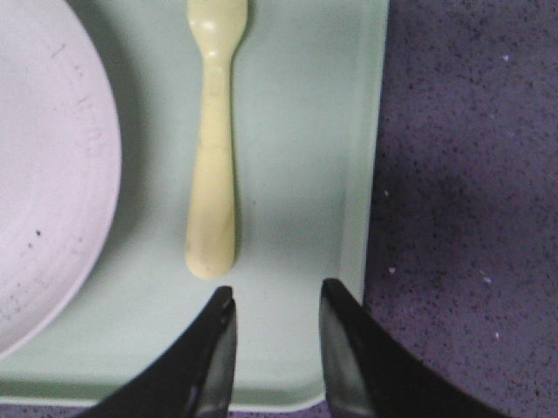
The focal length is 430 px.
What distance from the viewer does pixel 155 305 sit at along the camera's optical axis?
0.203 meters

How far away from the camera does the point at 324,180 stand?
207 mm

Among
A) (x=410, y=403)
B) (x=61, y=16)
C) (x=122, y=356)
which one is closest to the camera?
(x=410, y=403)

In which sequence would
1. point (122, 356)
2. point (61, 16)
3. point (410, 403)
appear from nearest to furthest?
point (410, 403)
point (61, 16)
point (122, 356)

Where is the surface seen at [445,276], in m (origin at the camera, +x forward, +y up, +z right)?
(0.215, -0.039, 0.084)

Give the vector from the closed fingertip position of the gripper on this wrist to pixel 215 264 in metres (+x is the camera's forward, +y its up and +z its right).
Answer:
(0.084, 0.001, -0.031)

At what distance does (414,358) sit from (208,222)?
0.134 meters

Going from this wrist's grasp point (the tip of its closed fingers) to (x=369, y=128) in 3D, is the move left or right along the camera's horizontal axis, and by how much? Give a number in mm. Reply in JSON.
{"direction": "right", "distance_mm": 40}

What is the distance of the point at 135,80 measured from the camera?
0.656 ft

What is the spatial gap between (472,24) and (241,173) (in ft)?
0.441

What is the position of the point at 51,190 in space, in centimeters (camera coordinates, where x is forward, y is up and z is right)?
(19.3, 0.4, -10.1)

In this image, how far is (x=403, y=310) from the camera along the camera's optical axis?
0.214 m

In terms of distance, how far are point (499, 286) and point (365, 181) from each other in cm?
8.9

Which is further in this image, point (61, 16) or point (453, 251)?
point (453, 251)

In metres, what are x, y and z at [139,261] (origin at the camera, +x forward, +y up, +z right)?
(0.202, -0.029, -0.064)

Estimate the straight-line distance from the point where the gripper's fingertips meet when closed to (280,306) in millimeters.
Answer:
93

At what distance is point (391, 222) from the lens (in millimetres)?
212

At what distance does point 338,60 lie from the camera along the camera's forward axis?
8.09 inches

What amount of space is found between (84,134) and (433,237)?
0.562ft

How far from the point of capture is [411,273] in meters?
0.214

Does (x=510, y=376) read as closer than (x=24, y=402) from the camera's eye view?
No

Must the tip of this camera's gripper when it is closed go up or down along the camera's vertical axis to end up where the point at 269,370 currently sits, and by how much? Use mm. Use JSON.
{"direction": "down", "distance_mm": 50}

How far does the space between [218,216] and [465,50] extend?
0.474 ft

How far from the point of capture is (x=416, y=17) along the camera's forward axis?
21.0cm

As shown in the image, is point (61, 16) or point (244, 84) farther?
point (244, 84)

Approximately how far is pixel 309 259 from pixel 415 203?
0.059 metres

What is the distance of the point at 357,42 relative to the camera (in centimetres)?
20.5
